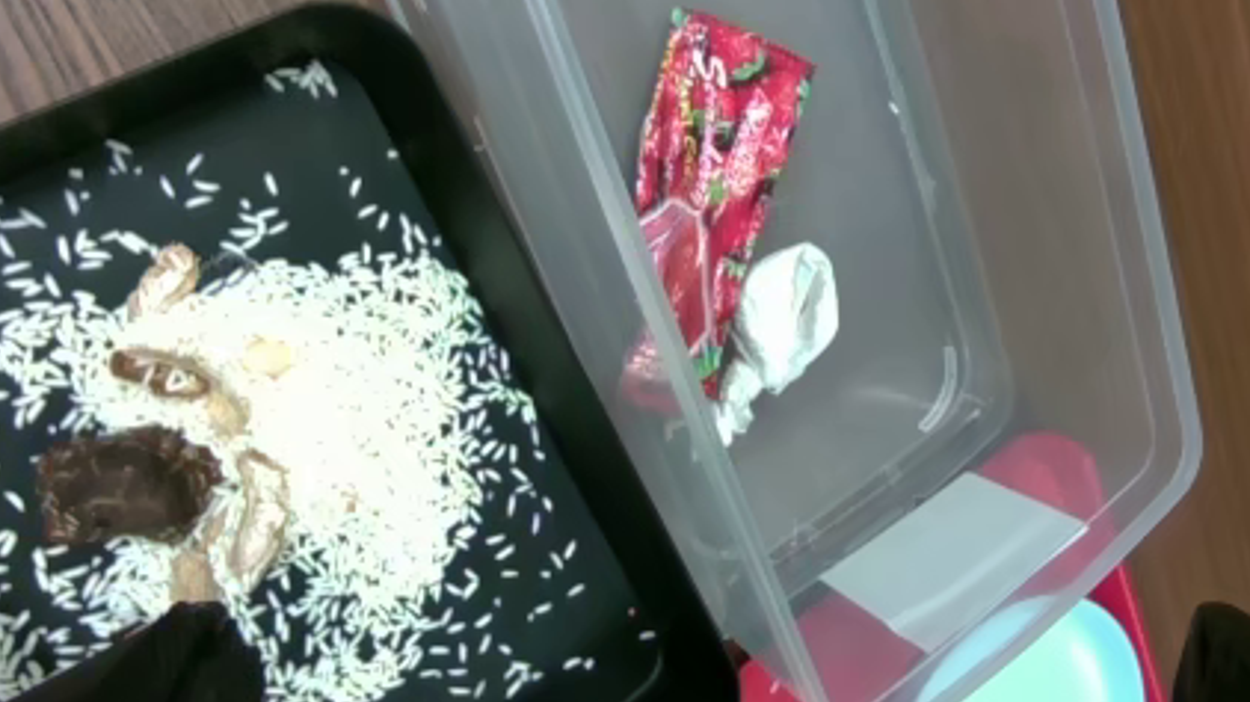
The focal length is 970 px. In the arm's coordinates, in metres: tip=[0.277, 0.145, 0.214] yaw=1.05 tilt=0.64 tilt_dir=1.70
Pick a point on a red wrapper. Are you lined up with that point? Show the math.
Red wrapper: at (715, 164)
Spot straight below the gripper: (335, 366)
Offset right in the image ≈ 0.122 m
Offset up in the image ≈ 0.063 m
Image right, in the arm's axes = (cos(yaw), sin(yaw)) = (cos(1.05), sin(1.05)) = (0.498, 0.867)
Image up, in the arm's axes = (-sin(yaw), cos(yaw)) = (-0.867, 0.498)
Move = offset right × image right + offset up × image up = 0.122 × (0.498, 0.867) + 0.063 × (-0.867, 0.498) = (0.006, 0.137) m
New position = tip + move = (0.277, 0.145) + (0.006, 0.137) = (0.283, 0.282) m
Distance to move = √(0.006² + 0.137²) = 0.137 m
Lined up (within 0.02 m)? 0.137 ≥ 0.02, so no
